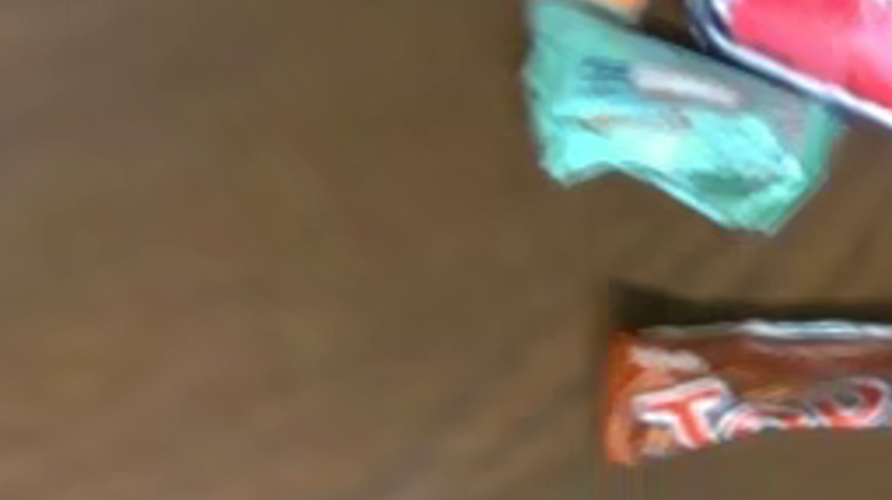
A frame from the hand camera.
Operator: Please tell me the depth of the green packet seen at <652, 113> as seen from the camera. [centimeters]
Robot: 41.7 centimeters
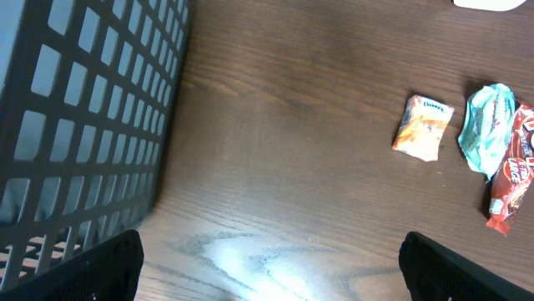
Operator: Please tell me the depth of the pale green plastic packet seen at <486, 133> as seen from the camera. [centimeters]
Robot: 32.6 centimeters
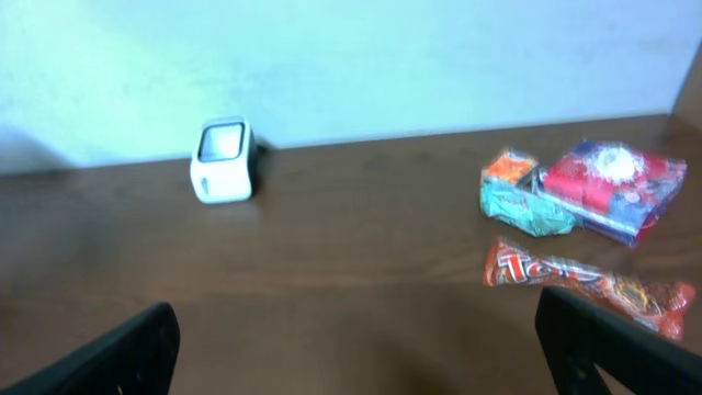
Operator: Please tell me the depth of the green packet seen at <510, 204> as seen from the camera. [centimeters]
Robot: 44.5 centimeters
